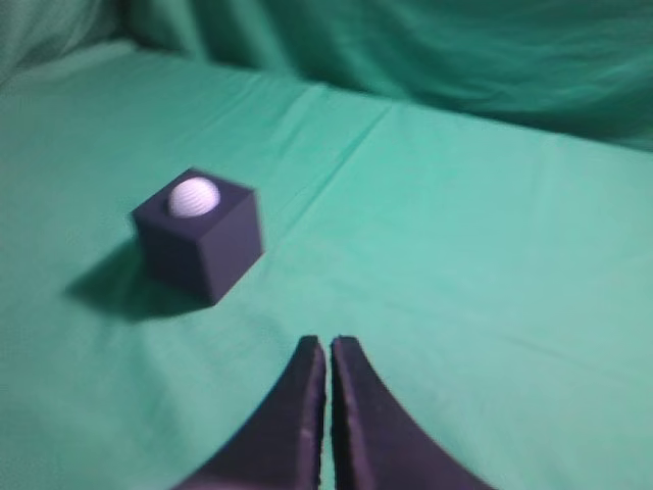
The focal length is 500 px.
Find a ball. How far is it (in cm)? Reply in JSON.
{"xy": [196, 196], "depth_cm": 44.3}
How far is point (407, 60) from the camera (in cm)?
76.3
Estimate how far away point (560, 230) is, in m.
0.535
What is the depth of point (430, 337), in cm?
43.6
